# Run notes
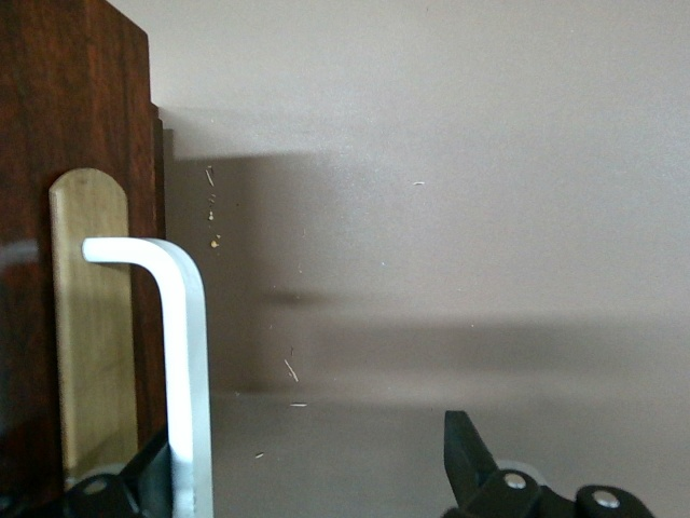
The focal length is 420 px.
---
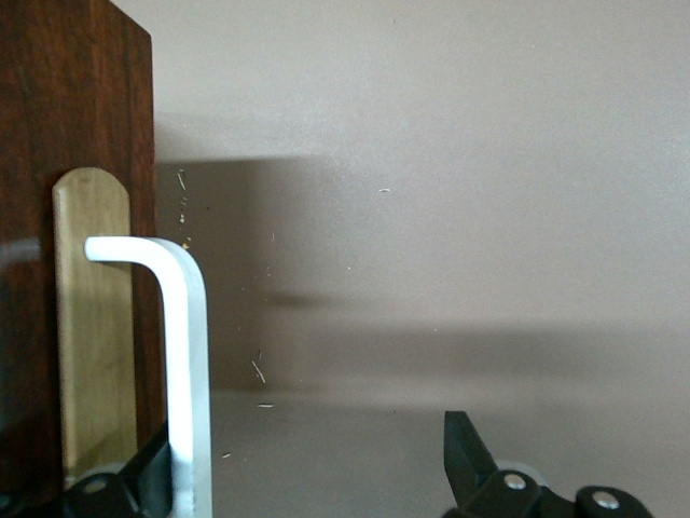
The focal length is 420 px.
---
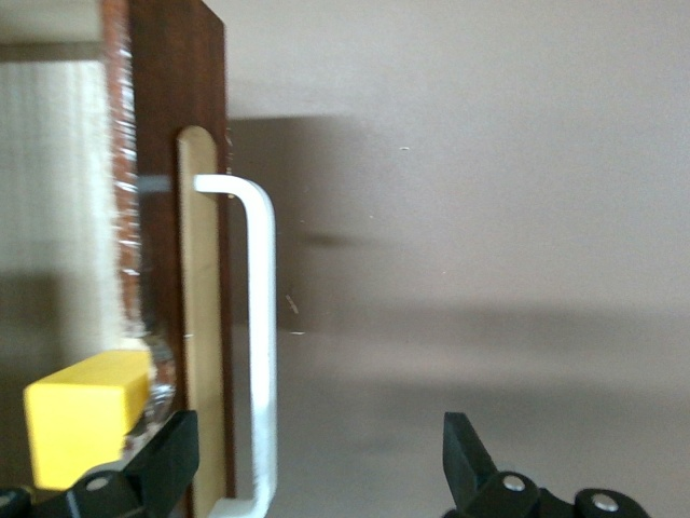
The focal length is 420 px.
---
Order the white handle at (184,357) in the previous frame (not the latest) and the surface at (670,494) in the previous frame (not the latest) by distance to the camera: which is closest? The white handle at (184,357) in the previous frame (not the latest), it seems.
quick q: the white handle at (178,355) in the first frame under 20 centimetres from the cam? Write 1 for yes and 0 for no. 1
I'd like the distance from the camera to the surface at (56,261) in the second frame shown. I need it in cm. It's 12.3 centimetres away.
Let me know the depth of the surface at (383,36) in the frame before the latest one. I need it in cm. I'd say 26.5 centimetres.
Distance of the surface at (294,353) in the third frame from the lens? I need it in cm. About 34.6 centimetres.
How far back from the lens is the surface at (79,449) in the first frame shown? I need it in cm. That's 12.7 centimetres.
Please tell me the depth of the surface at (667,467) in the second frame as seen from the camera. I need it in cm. It's roughly 26.0 centimetres from the lens.
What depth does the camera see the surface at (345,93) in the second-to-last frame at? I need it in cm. Maybe 27.0 centimetres.
